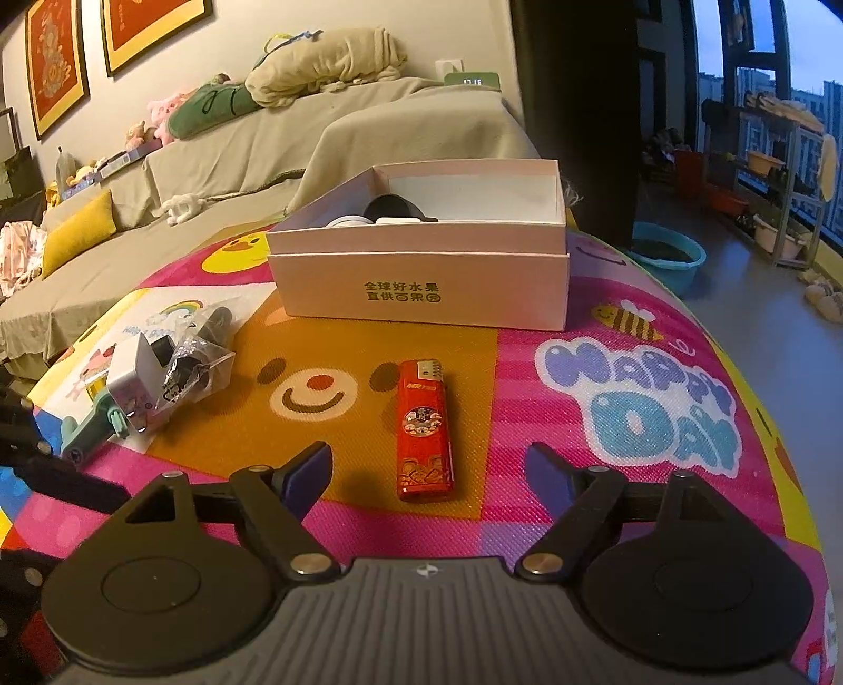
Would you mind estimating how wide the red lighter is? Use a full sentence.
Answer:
From the image, the width of the red lighter is estimated at 2.2 centimeters.
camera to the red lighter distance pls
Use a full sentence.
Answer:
The z-distance from the camera to the red lighter is 15.3 centimeters.
